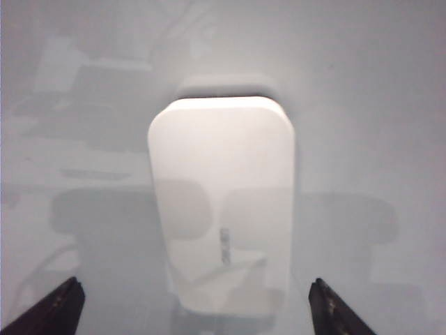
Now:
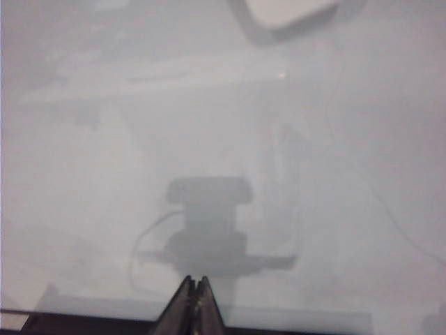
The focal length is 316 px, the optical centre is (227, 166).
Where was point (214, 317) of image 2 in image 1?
on the gripper
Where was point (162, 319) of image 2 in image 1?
on the gripper
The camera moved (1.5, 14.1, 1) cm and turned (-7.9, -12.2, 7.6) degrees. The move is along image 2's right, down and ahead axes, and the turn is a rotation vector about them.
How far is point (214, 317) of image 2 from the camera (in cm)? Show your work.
In image 1: it moves with the camera, so can't triangulate
Depth ≈ 8.0 cm
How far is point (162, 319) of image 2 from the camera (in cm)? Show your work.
In image 1: it moves with the camera, so can't triangulate
Depth ≈ 7.8 cm
